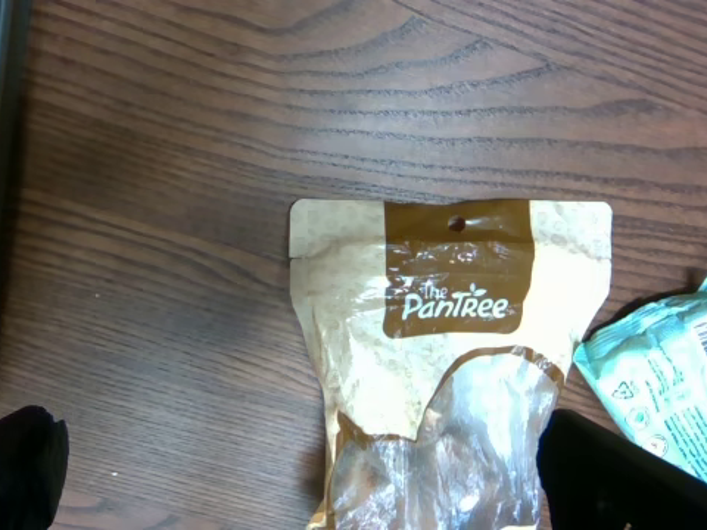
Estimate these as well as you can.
Assume the packet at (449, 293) stays where it is. Does the gripper need to move right to align with it? Write 1 for yes and 0 for no. -> 1
If I jog the gripper right, will it be heading away from the tan label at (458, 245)? Write 1 for yes and 0 for no. -> 0
